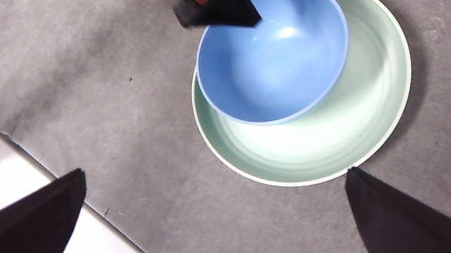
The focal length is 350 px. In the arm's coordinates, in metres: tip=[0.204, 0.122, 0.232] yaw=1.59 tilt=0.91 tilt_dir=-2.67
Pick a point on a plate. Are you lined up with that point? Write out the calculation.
Plate: pixel (334, 134)
Where the gripper would land if lowered vertically: (339, 222)
Error right in the picture ≈ 0.007 m
Error up in the picture ≈ 0.072 m
Picture right, in the arm's axes = (cos(yaw), sin(yaw)) = (cos(1.59), sin(1.59)) = (-0.019, 1.000)
Picture up, in the arm's axes = (-sin(yaw), cos(yaw)) = (-1.000, -0.019)
Move = error right × picture right + error up × picture up = 0.007 × (-0.019, 1.000) + 0.072 × (-1.000, -0.019) = (-0.072, 0.006) m
New position = tip + move = (0.204, 0.122) + (-0.072, 0.006) = (0.132, 0.128) m
Distance to move = √((-0.072)² + 0.006²) = 0.072 m
Lined up (within 0.02 m)? 0.072 ≥ 0.02, so no
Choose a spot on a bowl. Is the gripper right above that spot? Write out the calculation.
Bowl: pixel (272, 52)
Where the gripper would land if lowered vertically: (339, 222)
Error right in the picture ≈ -0.040 m
Error up in the picture ≈ 0.162 m
Picture right, in the arm's axes = (cos(yaw), sin(yaw)) = (cos(1.59), sin(1.59)) = (-0.019, 1.000)
Picture up, in the arm's axes = (-sin(yaw), cos(yaw)) = (-1.000, -0.019)
Move = error right × picture right + error up × picture up = -0.040 × (-0.019, 1.000) + 0.162 × (-1.000, -0.019) = (-0.161, -0.043) m
New position = tip + move = (0.204, 0.122) + (-0.161, -0.043) = (0.043, 0.079) m
Distance to move = √((-0.161)² + (-0.043)²) = 0.167 m
Lined up (within 0.02 m)? 0.167 ≥ 0.02, so no
